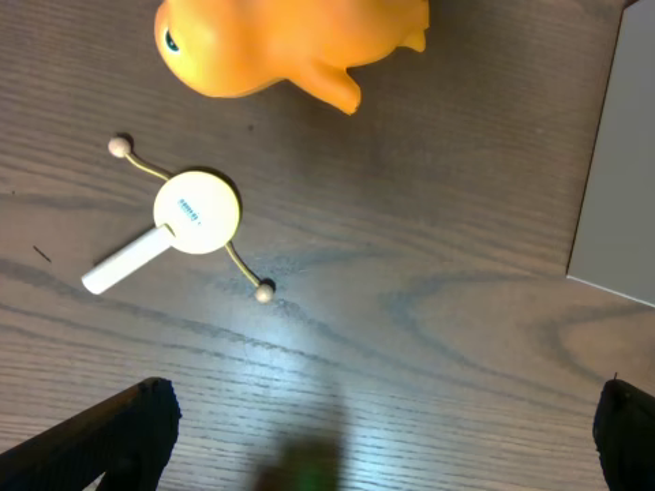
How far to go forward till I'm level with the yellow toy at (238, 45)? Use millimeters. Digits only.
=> 162
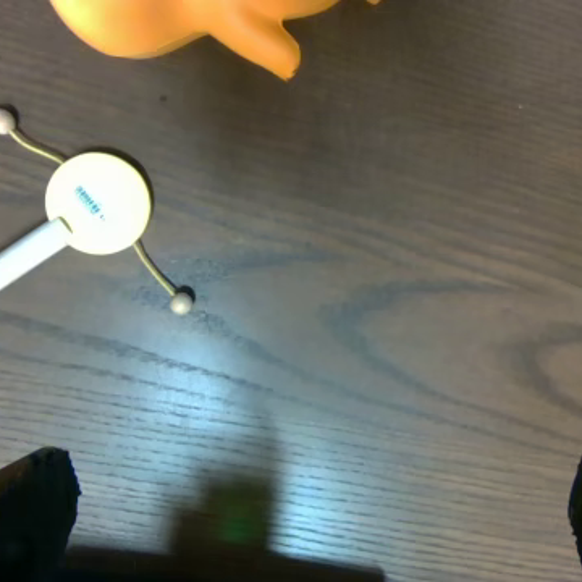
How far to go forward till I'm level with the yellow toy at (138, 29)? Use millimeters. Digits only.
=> 164
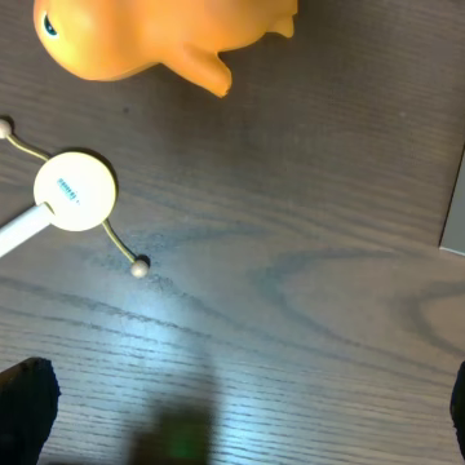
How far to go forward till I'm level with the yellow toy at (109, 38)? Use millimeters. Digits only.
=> 161
